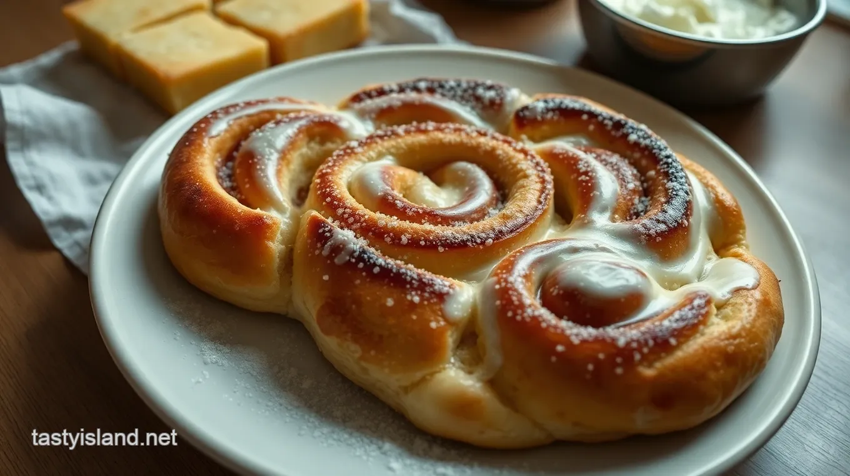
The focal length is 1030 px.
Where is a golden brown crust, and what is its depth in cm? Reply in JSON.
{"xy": [483, 258], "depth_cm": 34.0}
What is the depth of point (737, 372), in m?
0.316
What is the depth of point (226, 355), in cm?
33.7
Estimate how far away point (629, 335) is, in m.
0.311
